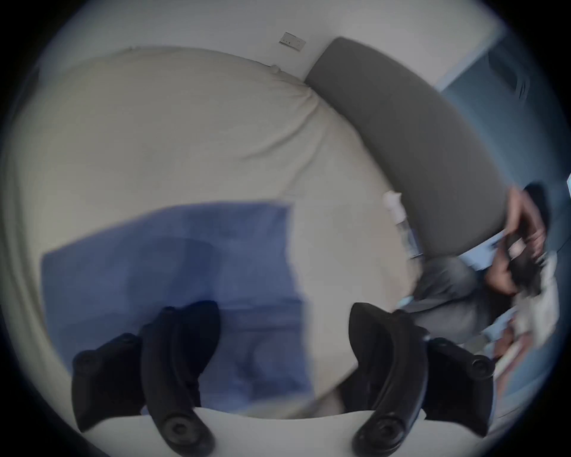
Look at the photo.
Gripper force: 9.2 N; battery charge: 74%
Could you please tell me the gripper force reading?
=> 9.2 N
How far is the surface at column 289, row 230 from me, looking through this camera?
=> 228 mm
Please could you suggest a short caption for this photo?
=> Blue cloth on a pale bed
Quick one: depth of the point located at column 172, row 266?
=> 134 mm
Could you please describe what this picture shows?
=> A blue cloth lies on a bed with a pale sheet and a grey headboard, with black gripper fingers in the foreground and a person sitting off to the right.
